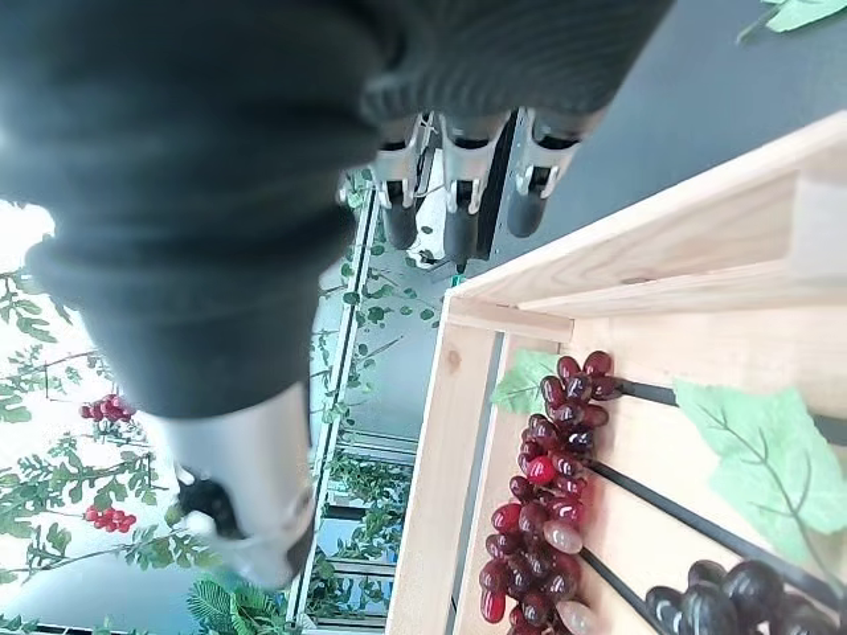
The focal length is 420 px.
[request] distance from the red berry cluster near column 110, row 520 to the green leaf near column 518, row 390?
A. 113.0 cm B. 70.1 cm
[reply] A. 113.0 cm
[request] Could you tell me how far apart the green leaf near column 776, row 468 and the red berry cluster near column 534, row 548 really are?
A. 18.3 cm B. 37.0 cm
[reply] A. 18.3 cm
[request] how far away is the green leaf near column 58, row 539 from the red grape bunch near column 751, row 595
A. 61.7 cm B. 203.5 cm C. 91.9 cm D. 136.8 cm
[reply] D. 136.8 cm
